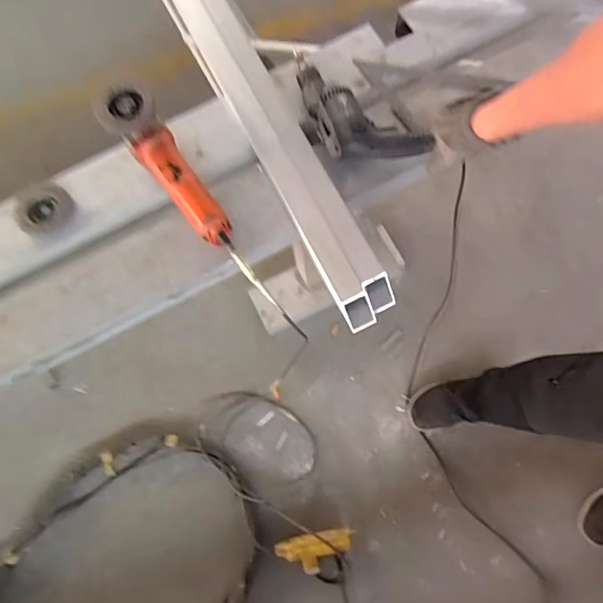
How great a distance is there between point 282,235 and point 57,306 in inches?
15.54

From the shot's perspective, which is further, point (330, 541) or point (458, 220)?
point (458, 220)

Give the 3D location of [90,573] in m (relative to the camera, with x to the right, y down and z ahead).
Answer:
(-0.495, 0.637, 1.128)

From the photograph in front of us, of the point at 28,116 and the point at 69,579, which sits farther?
the point at 28,116

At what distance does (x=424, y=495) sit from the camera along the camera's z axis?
1.153 meters

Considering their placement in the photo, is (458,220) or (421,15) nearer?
(421,15)

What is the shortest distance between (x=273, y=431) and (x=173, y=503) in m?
0.300

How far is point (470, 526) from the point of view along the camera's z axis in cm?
116.3

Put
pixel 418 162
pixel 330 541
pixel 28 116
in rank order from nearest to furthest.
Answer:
pixel 418 162
pixel 330 541
pixel 28 116

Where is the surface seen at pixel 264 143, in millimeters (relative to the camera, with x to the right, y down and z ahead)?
(-59, -252, 766)

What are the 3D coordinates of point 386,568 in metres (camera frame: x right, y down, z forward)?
(0.199, 0.623, 1.125)

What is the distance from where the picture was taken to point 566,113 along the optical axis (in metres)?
0.462

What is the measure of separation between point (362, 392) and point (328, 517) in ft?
0.997

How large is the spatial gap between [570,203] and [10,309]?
130.9 centimetres

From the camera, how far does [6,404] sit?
124.5 cm

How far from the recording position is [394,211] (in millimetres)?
1284

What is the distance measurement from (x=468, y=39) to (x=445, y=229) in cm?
52.9

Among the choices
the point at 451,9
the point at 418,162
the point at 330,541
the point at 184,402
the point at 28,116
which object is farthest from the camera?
the point at 28,116

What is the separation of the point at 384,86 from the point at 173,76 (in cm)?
71.5

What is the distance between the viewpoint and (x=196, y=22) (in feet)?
2.864

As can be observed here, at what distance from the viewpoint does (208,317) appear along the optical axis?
1.276 m

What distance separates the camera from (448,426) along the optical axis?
1156mm

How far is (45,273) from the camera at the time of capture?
2.695ft
